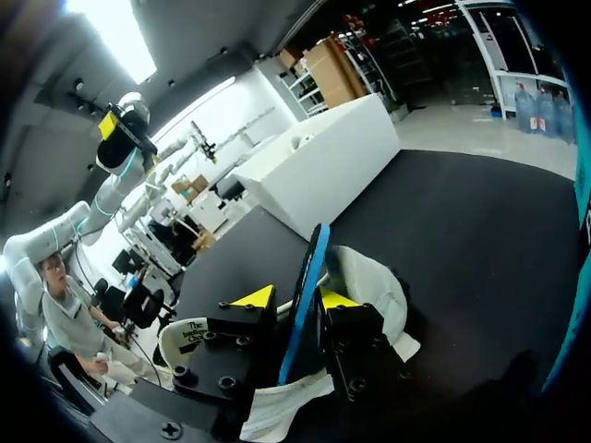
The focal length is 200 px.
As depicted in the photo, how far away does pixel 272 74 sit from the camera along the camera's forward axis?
3959 mm

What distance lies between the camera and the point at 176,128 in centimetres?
362.3

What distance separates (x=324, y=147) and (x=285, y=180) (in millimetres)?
85

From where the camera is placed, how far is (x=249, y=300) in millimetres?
96

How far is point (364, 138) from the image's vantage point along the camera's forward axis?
33.1cm

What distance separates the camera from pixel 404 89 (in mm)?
2775

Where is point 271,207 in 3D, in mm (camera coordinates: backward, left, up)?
(-401, 51, 22)

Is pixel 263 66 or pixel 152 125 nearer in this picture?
pixel 152 125

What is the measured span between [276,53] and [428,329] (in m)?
5.615

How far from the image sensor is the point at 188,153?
1.953m

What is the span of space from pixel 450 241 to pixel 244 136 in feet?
13.060

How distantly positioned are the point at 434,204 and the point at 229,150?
439.9cm

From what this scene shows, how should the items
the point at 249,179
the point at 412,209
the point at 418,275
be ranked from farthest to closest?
the point at 249,179, the point at 412,209, the point at 418,275

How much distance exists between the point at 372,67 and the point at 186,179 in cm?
420.0

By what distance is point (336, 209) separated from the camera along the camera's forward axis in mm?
343

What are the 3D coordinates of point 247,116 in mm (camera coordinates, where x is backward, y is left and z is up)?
(-4168, 1180, 2436)

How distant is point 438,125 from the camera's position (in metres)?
1.789

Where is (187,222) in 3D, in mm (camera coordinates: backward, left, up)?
(-4077, 2548, -119)

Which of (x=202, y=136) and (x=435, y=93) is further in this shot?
(x=435, y=93)

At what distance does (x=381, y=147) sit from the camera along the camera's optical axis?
1.168 ft

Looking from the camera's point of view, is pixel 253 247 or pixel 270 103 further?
pixel 270 103

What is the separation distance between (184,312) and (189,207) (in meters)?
4.167

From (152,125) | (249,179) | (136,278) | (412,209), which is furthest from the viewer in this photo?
(152,125)
